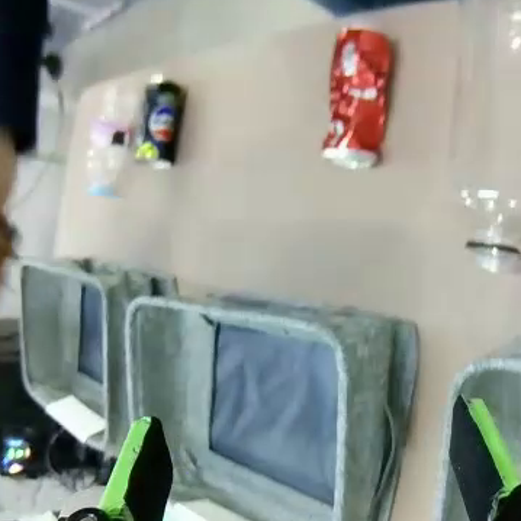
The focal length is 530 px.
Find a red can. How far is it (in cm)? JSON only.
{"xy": [363, 60], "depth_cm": 44.4}
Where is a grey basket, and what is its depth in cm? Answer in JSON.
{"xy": [171, 343], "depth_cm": 59.7}
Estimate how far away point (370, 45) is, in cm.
44.2
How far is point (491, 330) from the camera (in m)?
0.41
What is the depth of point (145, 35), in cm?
240.4
